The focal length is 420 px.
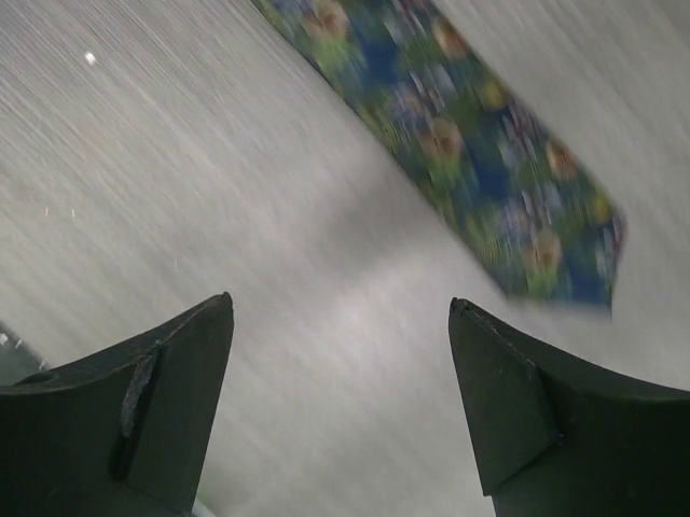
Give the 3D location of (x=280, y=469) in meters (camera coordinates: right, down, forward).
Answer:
(-0.047, 0.152, 0.302)

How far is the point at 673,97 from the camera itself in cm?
22.0

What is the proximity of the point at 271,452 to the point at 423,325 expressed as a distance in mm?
144

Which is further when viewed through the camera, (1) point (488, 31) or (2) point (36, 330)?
(2) point (36, 330)

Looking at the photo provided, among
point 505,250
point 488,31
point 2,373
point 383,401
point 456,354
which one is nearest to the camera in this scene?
point 456,354

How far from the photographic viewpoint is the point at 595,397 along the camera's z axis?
2.49 inches

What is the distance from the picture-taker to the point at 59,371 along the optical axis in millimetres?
81

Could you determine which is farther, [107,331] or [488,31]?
[107,331]

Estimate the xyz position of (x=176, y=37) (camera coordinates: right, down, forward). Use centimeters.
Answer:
(-9.7, -12.6, 23.8)

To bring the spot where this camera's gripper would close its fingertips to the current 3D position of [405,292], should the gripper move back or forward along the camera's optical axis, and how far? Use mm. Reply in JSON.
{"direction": "forward", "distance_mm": 111}

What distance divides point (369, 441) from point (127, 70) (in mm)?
280

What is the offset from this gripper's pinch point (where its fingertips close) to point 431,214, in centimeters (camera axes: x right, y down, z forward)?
(5.3, -4.3, 9.8)

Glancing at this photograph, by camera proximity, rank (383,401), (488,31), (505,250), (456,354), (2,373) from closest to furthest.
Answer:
1. (456,354)
2. (488,31)
3. (505,250)
4. (383,401)
5. (2,373)

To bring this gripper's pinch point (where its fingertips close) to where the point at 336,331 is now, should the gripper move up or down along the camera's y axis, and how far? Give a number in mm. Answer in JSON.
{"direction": "down", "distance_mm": 29}

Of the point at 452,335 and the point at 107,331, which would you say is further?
the point at 107,331

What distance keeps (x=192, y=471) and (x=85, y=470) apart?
0.050 m

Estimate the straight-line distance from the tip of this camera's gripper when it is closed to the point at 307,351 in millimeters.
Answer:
137

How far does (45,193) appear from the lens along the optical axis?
0.268 m

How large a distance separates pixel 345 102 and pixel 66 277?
0.218m

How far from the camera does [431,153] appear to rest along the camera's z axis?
9.40 inches

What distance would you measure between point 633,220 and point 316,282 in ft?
0.614

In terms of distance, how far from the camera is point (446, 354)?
26.8 centimetres

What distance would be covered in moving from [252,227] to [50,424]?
0.678ft

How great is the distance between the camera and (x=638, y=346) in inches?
10.01

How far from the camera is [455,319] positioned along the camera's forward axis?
14.2 centimetres

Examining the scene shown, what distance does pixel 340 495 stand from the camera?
0.993ft

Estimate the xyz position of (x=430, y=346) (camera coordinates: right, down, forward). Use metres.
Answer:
(0.053, 0.056, 0.268)
